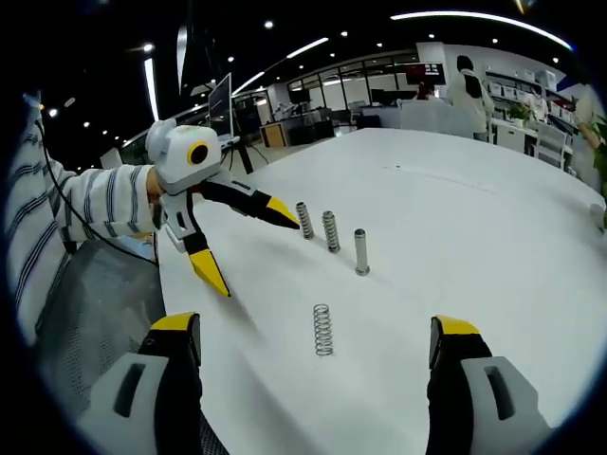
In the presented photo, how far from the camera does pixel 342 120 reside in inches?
186.62

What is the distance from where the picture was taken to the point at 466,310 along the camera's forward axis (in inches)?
5.92

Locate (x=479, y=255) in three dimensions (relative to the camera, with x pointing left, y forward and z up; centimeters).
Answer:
(-22.3, 19.7, -3.1)

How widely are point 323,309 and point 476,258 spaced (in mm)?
208

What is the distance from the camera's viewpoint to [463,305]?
0.156 m

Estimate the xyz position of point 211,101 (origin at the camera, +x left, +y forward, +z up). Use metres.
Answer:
(0.447, 0.680, 0.582)

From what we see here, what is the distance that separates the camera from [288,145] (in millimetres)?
4591

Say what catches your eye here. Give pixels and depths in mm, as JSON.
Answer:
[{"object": "loose spring", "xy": [321, 329], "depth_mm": 183}, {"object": "bare pin", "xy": [359, 251], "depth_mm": 212}]

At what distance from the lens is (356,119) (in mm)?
4211

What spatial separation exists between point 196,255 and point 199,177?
0.090 meters

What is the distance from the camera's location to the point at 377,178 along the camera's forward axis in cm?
44.2

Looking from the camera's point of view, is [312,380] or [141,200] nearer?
[312,380]

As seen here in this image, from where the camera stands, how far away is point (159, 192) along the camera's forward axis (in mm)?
197

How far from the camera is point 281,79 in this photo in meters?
4.819

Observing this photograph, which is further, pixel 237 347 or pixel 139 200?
pixel 139 200

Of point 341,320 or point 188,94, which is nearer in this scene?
point 341,320

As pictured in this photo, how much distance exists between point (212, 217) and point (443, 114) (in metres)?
1.290

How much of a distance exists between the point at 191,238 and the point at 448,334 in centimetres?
22.3
